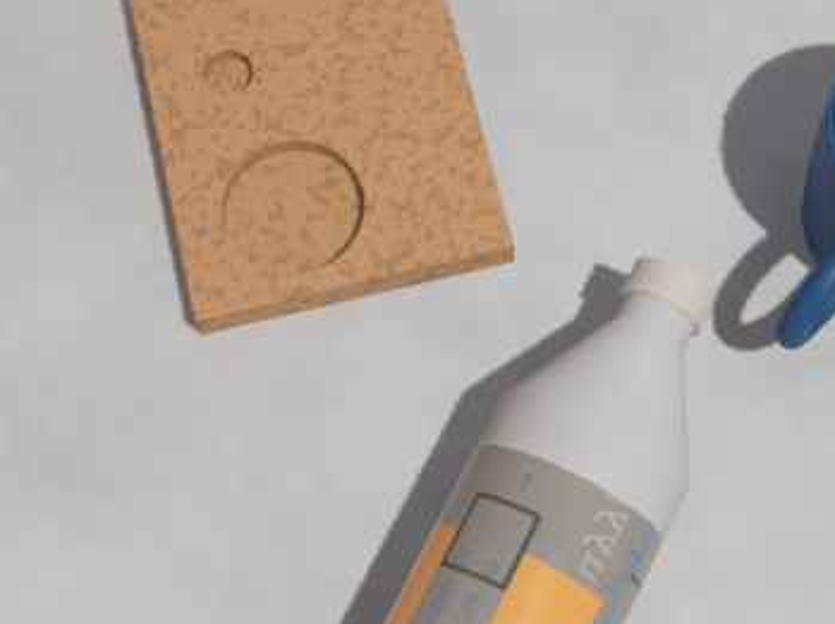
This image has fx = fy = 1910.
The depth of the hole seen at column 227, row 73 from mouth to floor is 0.007 m.
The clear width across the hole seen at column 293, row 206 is 0.051 m.
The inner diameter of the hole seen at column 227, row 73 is 0.019 m.
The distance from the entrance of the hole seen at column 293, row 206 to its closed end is 0.009 m.
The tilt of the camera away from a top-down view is 19°.
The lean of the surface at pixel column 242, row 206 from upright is 89°.
